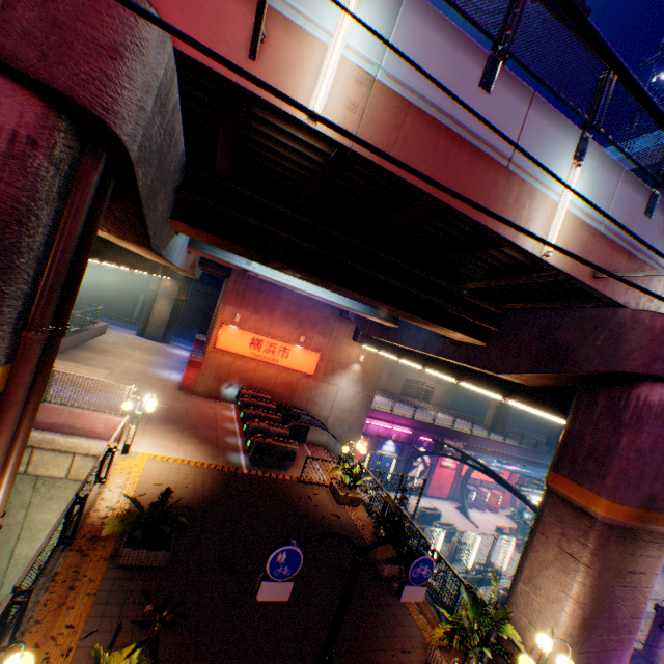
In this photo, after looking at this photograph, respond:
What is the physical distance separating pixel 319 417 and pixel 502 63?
20814mm

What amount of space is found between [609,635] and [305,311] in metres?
18.6

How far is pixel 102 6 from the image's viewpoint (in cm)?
317

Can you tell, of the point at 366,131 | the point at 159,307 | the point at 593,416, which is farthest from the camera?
the point at 159,307

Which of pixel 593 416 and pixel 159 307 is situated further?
pixel 159 307

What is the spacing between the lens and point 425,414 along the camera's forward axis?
42875mm

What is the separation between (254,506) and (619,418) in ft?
34.6

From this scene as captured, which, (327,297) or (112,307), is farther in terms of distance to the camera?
(112,307)

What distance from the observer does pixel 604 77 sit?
629 centimetres

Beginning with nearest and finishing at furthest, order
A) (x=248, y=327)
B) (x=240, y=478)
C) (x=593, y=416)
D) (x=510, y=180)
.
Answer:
(x=510, y=180)
(x=593, y=416)
(x=240, y=478)
(x=248, y=327)

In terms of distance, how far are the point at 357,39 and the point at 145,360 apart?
24473 mm

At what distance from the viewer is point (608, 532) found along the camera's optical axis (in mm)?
7289

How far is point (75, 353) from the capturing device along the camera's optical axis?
20.4 m

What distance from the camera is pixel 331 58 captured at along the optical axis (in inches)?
181

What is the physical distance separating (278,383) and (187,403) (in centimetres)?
580

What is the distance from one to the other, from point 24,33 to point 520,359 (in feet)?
35.9

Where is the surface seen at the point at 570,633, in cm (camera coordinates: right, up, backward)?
(524, -663, -730)

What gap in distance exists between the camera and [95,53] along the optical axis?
3.21 metres

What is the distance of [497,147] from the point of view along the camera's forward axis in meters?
5.83

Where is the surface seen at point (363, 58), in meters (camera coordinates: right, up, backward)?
(0.46, 4.01, -4.88)

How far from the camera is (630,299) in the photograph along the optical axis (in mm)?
7609

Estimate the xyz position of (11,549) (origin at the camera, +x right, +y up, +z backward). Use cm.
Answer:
(-1088, -739, -1128)

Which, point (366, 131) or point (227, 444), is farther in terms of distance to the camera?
point (227, 444)
